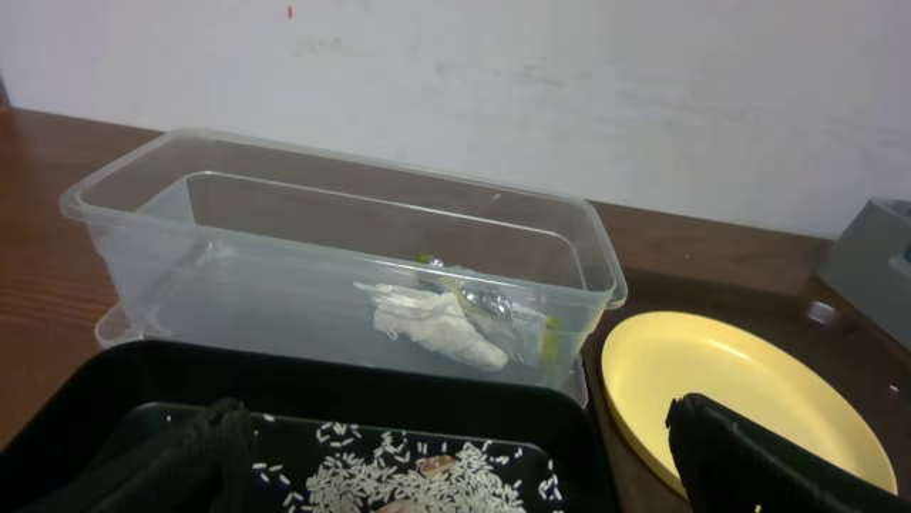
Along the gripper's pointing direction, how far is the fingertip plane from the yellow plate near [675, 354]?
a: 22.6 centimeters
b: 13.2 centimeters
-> a: 22.6 centimeters
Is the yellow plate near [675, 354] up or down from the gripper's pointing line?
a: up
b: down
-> b: down
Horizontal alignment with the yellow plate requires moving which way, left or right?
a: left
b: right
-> b: right
